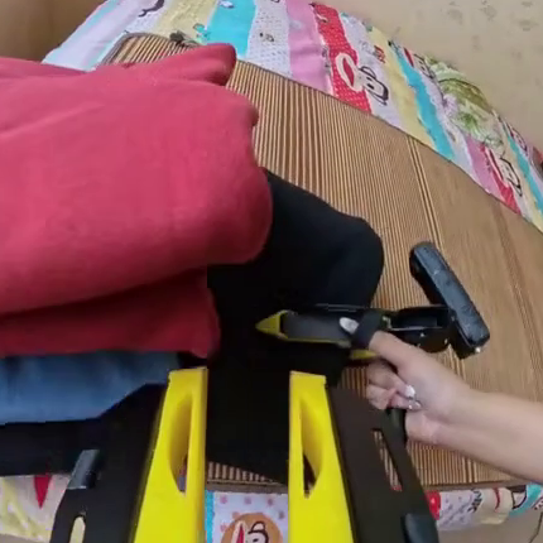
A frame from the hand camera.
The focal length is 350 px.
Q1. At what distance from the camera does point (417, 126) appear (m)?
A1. 1.017

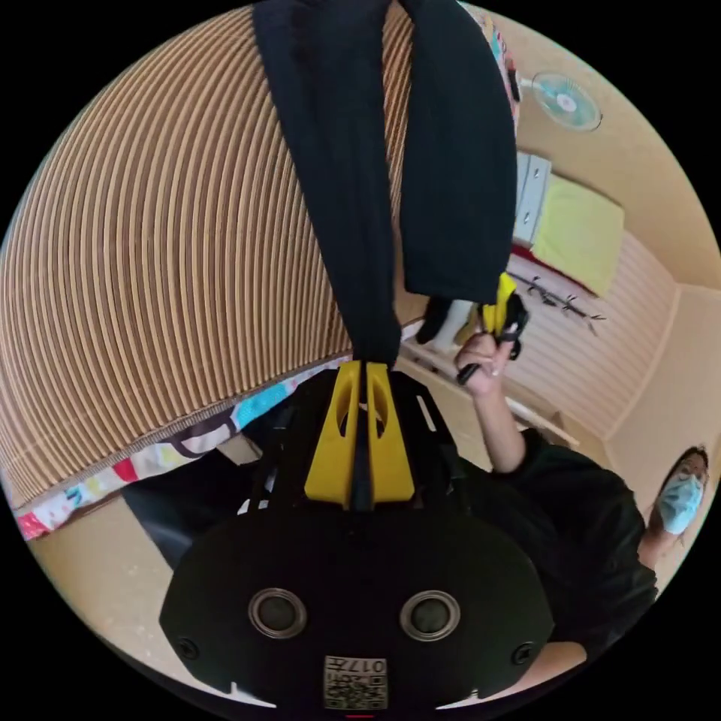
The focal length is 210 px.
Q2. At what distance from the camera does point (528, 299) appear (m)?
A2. 1.871

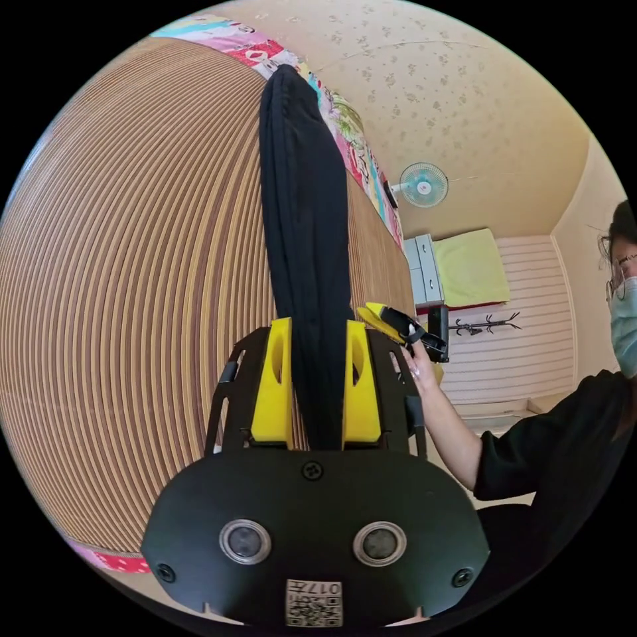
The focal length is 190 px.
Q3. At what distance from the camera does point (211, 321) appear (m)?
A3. 0.160

